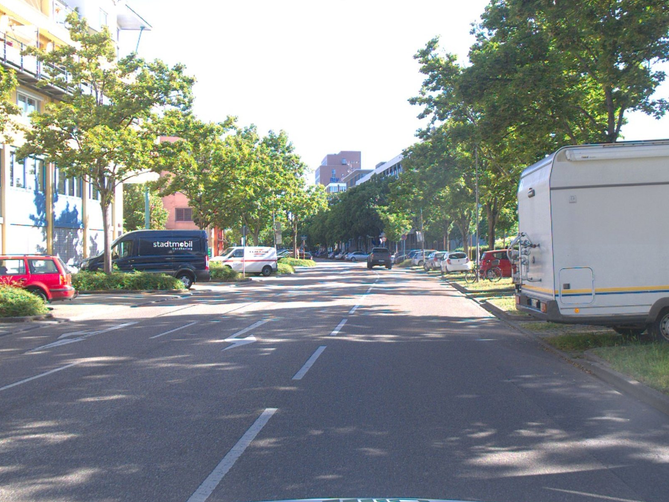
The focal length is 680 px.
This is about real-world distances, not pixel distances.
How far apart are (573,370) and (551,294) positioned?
157 centimetres

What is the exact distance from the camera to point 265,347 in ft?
36.5

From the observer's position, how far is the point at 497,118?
1520 cm

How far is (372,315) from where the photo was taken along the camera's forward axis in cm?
1652

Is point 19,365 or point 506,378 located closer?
point 506,378

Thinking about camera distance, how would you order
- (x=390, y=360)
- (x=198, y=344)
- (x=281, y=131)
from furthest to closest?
1. (x=281, y=131)
2. (x=198, y=344)
3. (x=390, y=360)

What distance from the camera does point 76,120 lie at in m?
23.9

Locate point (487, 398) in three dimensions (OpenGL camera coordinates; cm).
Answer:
(162, -149, -714)

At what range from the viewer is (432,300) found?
21951mm

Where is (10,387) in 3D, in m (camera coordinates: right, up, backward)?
(-3.94, -1.58, -8.28)

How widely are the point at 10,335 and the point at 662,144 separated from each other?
12793mm

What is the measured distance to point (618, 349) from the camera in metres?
10.4

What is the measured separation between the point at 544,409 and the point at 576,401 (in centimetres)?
53

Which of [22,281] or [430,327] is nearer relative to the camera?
[430,327]

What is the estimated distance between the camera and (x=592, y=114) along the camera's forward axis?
59.2ft

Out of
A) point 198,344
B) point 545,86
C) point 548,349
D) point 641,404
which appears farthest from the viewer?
point 545,86

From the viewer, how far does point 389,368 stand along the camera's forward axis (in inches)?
351

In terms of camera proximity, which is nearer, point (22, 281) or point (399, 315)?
point (399, 315)

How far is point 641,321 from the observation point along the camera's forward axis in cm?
992

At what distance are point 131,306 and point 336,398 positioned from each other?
49.5 feet

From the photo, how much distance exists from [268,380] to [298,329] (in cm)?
559

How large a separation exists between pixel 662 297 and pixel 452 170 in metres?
31.2

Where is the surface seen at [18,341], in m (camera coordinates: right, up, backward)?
(-6.20, -1.69, -13.35)
